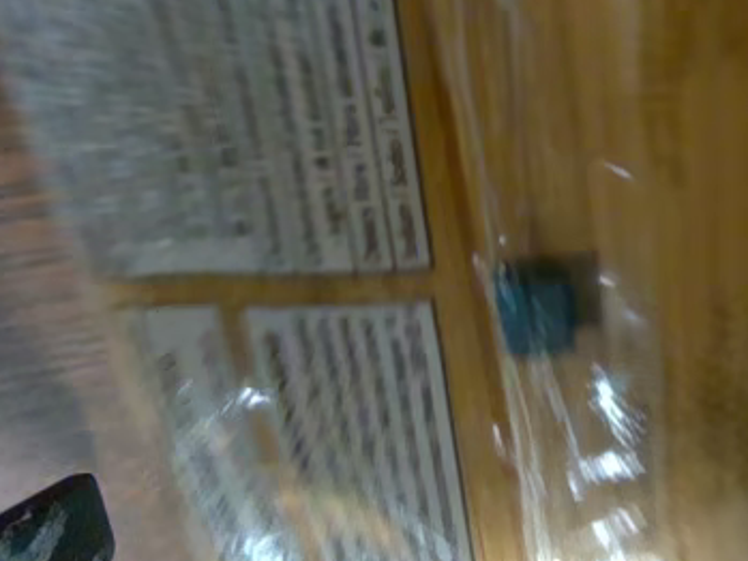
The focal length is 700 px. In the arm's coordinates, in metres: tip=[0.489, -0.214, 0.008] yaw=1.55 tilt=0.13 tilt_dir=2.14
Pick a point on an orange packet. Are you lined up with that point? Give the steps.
Orange packet: pixel (440, 260)
Spot straight below the gripper: (476, 511)
Error right in the image ≈ -0.006 m
Error up in the image ≈ 0.045 m
Image right, in the arm's axes = (cos(yaw), sin(yaw)) = (cos(1.55), sin(1.55)) = (0.021, 1.000)
Image up, in the arm's axes = (-sin(yaw), cos(yaw)) = (-1.000, 0.021)
Move = error right · image right + error up · image up = -0.006 · (0.021, 1.000) + 0.045 · (-1.000, 0.021) = (-0.045, -0.005) m
Target = tip + move = (0.489, -0.214) + (-0.045, -0.005) = (0.444, -0.219) m
Length of the move = √((-0.045)² + (-0.005)²) = 0.045 m
Lined up (within 0.02 m)? 0.045 ≥ 0.02, so no
